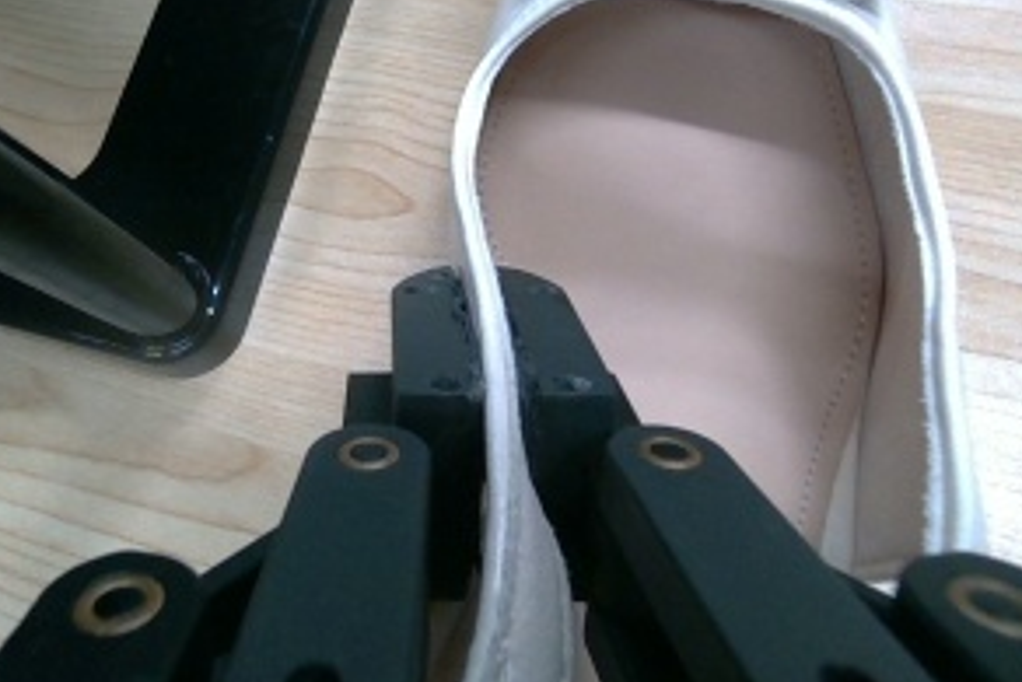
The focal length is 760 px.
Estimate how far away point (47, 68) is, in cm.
18.1
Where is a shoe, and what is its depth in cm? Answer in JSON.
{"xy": [694, 162], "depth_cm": 12.6}
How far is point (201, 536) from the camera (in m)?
0.14
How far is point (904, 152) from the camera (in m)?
0.10
